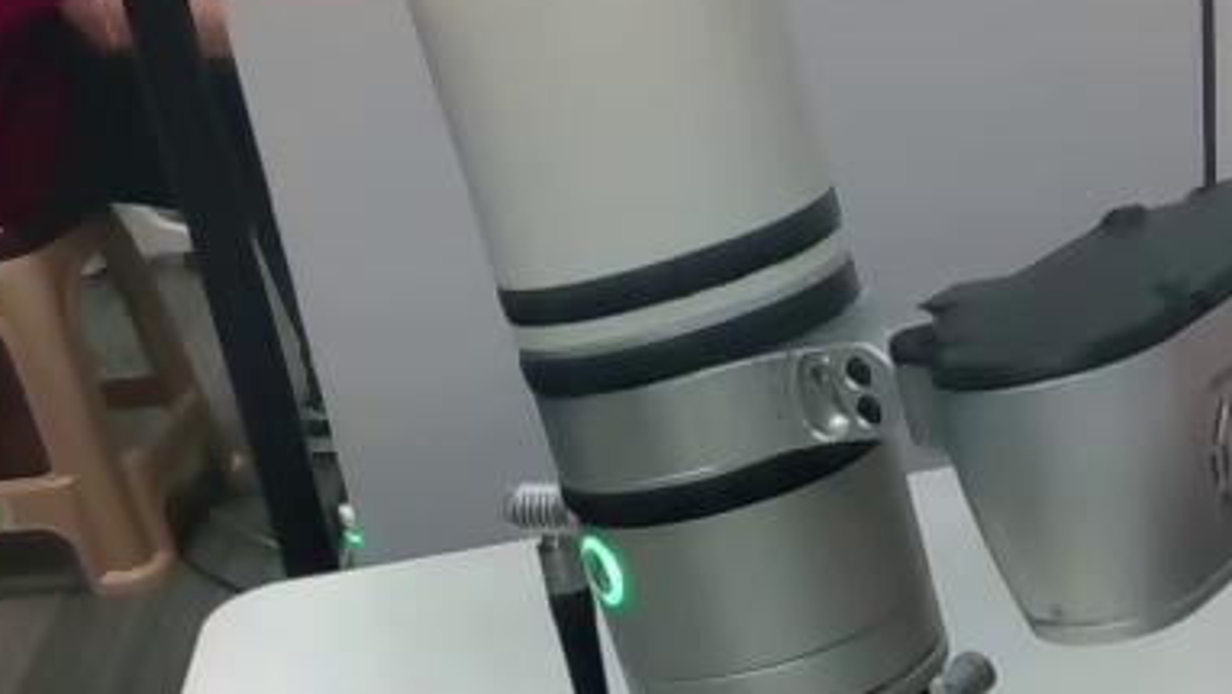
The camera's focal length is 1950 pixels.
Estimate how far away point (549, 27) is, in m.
0.267
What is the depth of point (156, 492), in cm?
244.8
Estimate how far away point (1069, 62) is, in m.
0.790
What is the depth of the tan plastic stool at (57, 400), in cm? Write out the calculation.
Physical span ≈ 42.4 cm
Edge pixels: (26, 238), (94, 586)
Apparent span = √((94 − 26)² + (586 − 238)²) = 355 px
Distance from the camera = focal length × physical span / apparent span = 1950 × 42.4 / 355 = 232.9 cm
